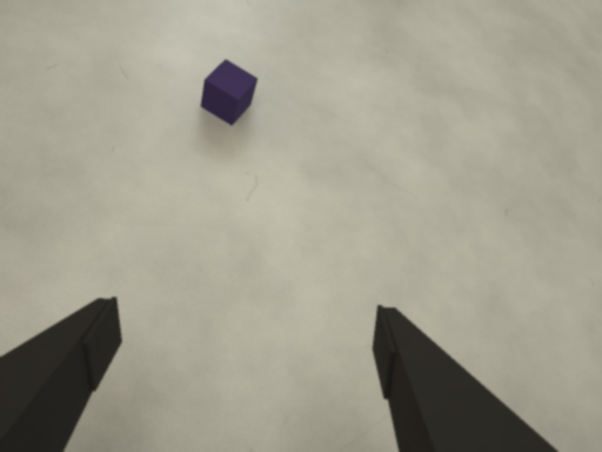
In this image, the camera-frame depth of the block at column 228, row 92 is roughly 25.0cm.
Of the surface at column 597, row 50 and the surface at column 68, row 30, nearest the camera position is the surface at column 68, row 30.
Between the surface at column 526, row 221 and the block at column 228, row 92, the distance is 19.0cm.
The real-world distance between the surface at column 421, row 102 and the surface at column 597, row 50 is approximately 21.2cm.
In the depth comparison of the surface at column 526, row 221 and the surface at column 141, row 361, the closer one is the surface at column 141, row 361.
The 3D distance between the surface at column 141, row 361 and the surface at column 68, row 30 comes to 18.9cm.
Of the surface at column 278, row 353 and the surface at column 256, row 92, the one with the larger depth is the surface at column 256, row 92.
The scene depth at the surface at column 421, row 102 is 32.0cm.
